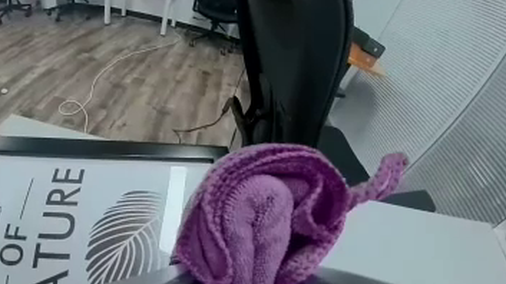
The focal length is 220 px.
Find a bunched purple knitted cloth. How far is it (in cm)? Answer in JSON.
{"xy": [264, 228], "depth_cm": 8.0}
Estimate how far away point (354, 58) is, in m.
1.164
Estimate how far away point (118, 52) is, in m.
1.740
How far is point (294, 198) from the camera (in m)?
0.085
